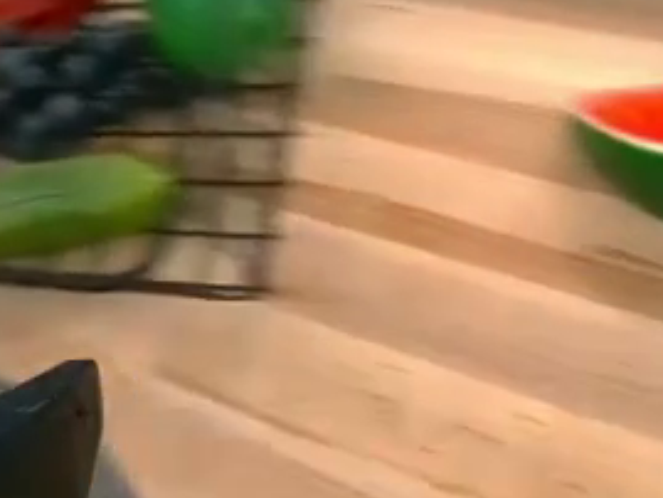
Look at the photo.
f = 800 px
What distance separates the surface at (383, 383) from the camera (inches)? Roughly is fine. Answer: 13
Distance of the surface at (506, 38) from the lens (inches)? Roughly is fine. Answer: 14
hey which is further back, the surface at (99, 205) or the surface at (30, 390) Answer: surface at (99, 205)
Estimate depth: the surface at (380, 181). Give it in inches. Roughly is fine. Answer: 14
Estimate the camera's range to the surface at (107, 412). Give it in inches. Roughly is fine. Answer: 14
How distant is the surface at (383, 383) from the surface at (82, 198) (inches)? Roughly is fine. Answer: 6
